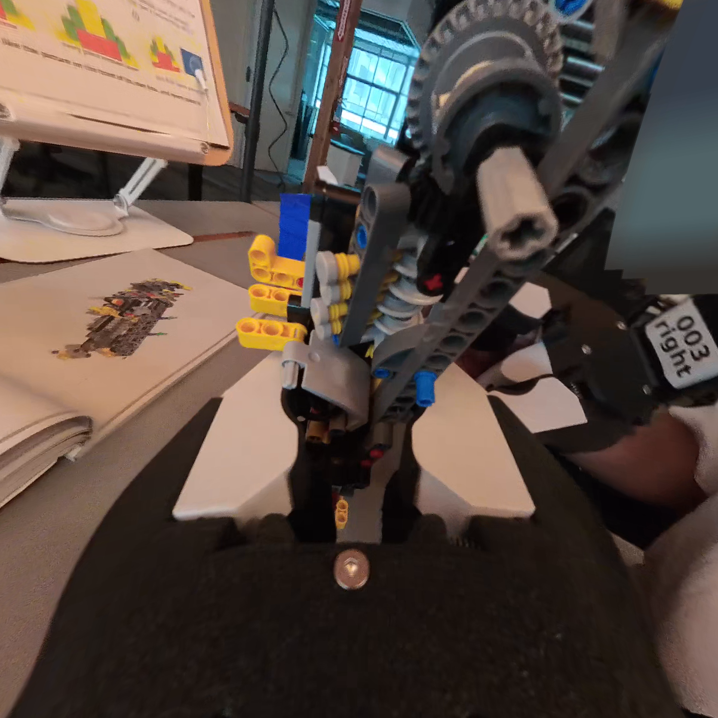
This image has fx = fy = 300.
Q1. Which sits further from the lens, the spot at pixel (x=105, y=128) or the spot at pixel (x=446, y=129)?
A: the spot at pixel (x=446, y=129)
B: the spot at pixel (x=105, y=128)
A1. B: the spot at pixel (x=105, y=128)

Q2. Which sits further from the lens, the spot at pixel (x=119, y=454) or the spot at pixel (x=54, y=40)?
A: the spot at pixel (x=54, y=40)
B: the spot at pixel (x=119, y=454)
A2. A: the spot at pixel (x=54, y=40)

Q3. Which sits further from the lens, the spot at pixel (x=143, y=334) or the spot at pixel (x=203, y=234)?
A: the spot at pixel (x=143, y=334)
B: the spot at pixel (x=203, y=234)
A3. B: the spot at pixel (x=203, y=234)

